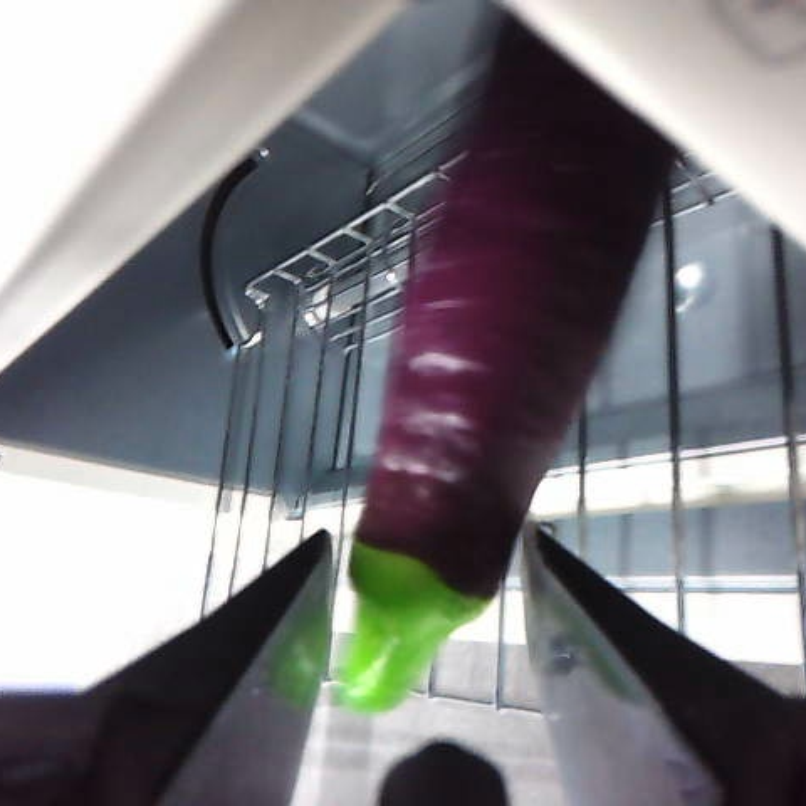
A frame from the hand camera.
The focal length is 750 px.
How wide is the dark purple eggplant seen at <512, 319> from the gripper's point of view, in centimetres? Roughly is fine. 3
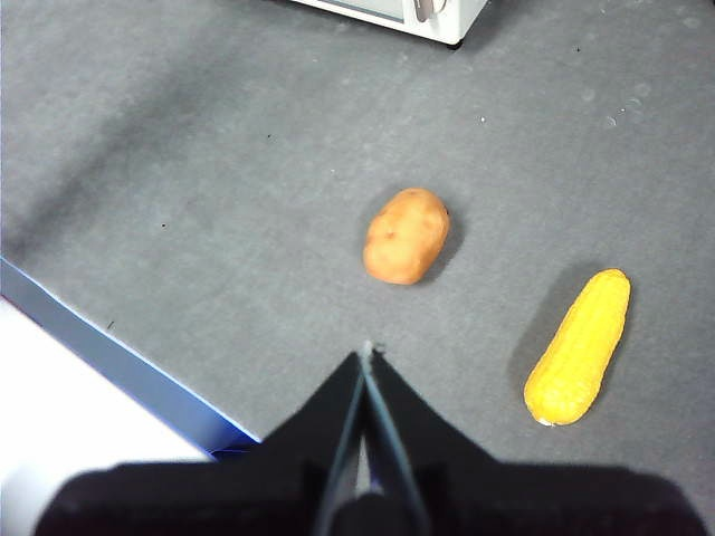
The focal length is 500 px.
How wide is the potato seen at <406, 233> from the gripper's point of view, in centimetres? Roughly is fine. 6
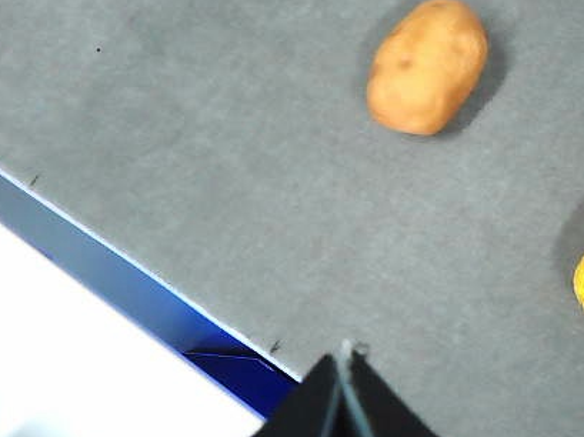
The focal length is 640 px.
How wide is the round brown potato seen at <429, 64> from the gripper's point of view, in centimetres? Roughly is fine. 6
